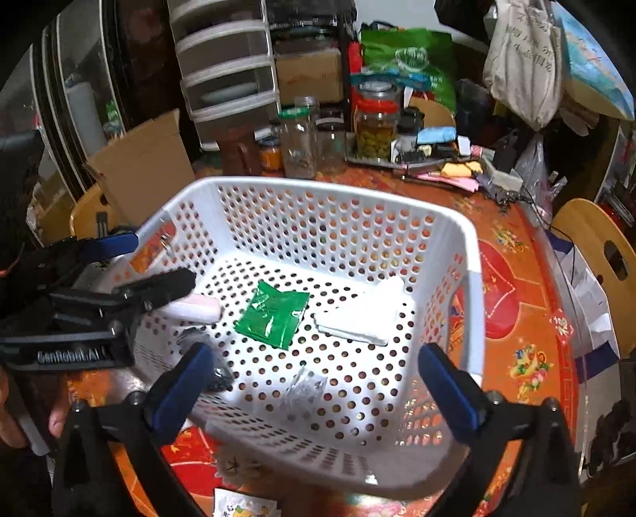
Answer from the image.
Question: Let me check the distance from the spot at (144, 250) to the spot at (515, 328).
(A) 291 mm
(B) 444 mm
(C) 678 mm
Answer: (B)

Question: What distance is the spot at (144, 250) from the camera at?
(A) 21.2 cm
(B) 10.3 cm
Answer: (A)

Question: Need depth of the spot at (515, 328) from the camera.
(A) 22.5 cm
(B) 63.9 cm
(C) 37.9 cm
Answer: (A)

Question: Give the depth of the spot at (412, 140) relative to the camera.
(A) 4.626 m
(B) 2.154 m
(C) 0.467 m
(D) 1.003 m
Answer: (C)

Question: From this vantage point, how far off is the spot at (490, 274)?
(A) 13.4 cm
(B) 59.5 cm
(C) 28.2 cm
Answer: (C)

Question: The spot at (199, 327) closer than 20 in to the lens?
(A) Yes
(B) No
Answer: (A)

